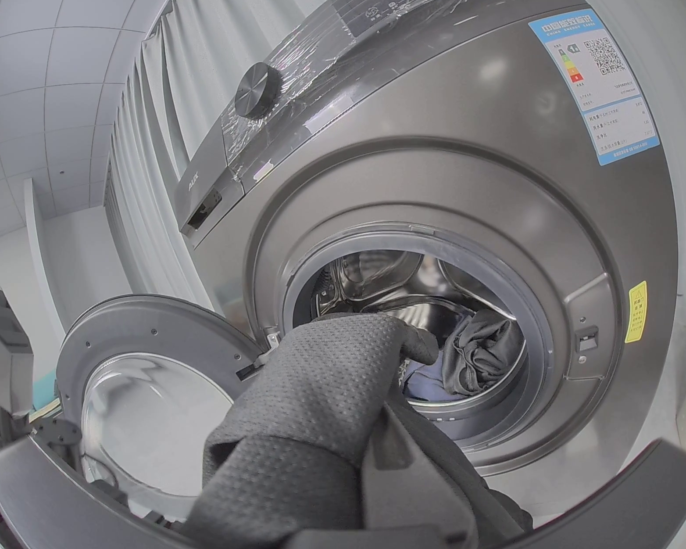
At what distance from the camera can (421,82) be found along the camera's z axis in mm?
126

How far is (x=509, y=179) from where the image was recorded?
13.0 centimetres

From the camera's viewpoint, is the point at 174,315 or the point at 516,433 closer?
the point at 516,433

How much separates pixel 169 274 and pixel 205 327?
4.795 ft

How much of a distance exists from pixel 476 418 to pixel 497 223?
0.879 ft

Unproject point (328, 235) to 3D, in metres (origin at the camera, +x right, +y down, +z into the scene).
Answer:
(-0.015, -0.039, 0.227)

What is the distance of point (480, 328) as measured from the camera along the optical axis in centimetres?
34.3

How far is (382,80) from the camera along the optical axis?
136 mm

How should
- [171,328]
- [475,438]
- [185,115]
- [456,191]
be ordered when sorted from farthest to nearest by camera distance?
[185,115]
[171,328]
[475,438]
[456,191]

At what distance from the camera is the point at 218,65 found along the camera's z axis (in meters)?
0.770

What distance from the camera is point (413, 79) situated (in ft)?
0.418

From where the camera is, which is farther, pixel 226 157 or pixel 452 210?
pixel 226 157

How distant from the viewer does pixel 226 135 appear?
234mm

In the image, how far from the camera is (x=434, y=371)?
377mm

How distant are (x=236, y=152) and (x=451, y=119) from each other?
0.223 m

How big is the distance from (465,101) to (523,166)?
6.0 centimetres

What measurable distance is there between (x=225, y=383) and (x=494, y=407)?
37.5 cm

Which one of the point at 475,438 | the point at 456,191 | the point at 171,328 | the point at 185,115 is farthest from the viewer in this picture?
the point at 185,115

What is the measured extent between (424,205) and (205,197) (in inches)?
11.37

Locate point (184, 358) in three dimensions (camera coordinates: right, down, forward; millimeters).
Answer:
(-227, 124, 279)

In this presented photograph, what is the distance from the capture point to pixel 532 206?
129 millimetres

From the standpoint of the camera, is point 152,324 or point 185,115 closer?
point 152,324

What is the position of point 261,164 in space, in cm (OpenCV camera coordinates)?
(-8.8, -11.7, 21.9)
